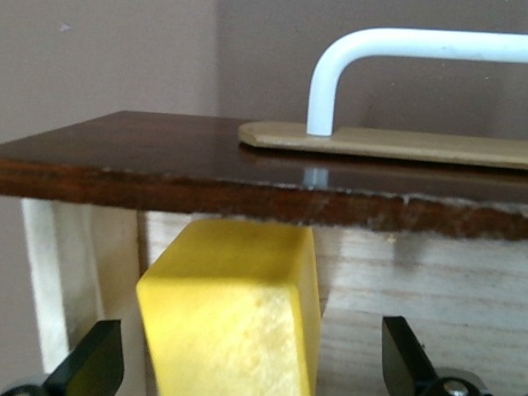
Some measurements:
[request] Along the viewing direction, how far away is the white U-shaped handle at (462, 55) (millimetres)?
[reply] 117
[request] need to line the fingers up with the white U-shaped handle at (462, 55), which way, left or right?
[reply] right
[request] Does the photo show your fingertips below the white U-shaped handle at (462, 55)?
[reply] yes
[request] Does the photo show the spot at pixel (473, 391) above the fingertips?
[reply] no
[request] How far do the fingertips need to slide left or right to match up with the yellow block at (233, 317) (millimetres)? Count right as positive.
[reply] -4
